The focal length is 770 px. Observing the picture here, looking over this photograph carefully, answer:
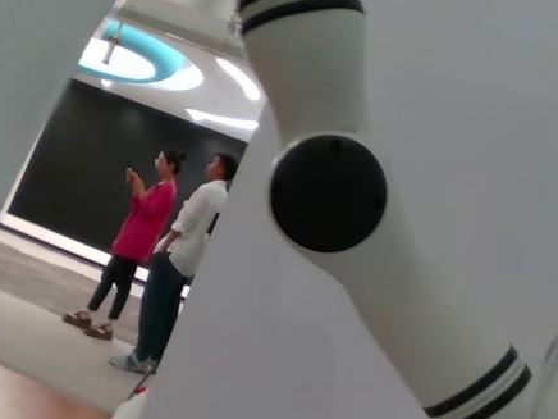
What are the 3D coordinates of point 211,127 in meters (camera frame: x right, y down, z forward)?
(-0.418, -0.510, 4.811)

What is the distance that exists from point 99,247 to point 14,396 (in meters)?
2.085

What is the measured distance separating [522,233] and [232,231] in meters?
0.281

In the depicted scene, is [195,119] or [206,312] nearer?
[206,312]

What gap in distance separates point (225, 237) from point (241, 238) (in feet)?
0.055

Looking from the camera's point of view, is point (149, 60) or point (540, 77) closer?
point (540, 77)

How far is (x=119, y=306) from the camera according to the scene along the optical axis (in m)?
3.899

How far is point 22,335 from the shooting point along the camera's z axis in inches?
135.51

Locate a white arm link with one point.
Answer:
(332, 182)

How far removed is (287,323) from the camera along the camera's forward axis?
75.4 centimetres

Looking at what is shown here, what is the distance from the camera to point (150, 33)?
4.392 metres

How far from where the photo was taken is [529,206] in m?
0.721

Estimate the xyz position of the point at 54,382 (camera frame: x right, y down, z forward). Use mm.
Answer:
(-862, 663, 3050)

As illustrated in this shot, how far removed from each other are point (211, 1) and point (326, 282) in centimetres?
358.5

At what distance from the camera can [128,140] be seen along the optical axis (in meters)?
4.920

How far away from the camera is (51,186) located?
4.981m

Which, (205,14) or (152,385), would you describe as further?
(205,14)

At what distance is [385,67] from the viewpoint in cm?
77.1
